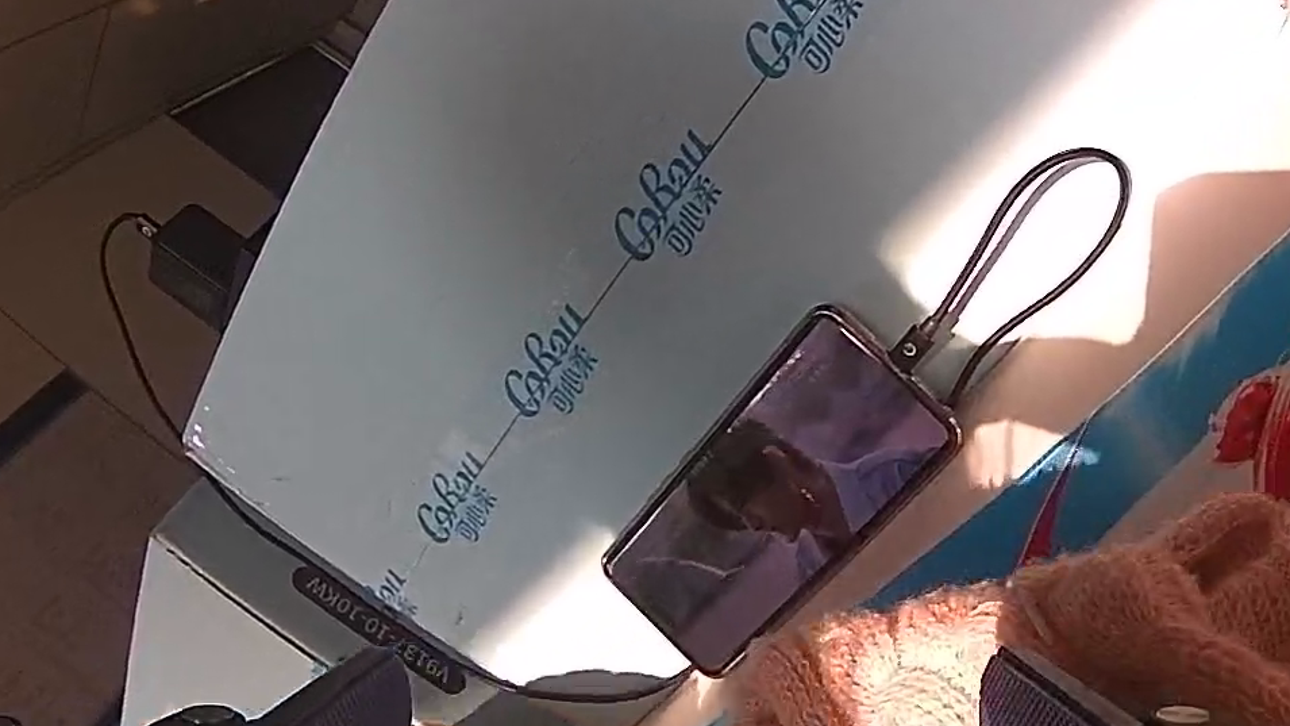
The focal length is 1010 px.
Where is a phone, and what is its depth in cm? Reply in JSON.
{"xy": [831, 437], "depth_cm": 38.5}
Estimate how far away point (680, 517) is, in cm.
42.2
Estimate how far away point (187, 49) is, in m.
3.180
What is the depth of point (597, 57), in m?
0.356
